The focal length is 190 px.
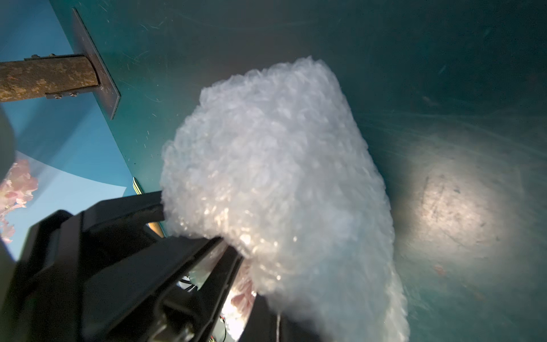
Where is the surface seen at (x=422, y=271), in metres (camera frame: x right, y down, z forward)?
(0.094, 0.061, 0.120)

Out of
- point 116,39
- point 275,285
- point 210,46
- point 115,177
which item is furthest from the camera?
point 115,177

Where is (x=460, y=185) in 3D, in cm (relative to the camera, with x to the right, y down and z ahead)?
(9.0, 0.9, 9.2)

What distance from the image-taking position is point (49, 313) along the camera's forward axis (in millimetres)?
67

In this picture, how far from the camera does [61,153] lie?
46.4 centimetres

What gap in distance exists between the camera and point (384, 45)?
0.292 feet

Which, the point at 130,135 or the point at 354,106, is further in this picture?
the point at 130,135

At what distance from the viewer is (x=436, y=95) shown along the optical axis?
3.34 inches

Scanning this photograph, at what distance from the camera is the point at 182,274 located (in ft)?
0.275

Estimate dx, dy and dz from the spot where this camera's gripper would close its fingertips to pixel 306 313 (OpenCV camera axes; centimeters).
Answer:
(1.0, -0.8, -3.6)

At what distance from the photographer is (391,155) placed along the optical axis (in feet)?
0.345

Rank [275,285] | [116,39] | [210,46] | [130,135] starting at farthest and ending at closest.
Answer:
[130,135] > [116,39] > [210,46] > [275,285]

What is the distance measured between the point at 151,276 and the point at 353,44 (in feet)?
0.436

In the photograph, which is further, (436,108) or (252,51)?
(252,51)

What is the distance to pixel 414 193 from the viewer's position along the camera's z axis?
0.345 feet

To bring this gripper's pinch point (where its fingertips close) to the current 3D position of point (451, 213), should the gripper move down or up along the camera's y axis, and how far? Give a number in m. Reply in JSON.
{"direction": "up", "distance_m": 0.028}

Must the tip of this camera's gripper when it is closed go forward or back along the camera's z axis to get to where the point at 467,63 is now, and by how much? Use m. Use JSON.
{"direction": "back", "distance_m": 0.019}

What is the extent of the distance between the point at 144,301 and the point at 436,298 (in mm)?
162

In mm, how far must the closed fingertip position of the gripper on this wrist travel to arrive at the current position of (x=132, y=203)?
84

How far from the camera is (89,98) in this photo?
469mm

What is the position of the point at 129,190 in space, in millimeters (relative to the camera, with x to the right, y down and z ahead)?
(-433, 71, 581)

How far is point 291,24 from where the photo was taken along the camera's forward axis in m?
0.111

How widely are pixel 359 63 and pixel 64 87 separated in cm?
48.8

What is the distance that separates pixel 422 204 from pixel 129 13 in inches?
12.44

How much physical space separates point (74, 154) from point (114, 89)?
284 millimetres

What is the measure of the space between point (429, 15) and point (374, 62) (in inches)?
0.91

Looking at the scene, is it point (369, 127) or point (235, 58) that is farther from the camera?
point (235, 58)
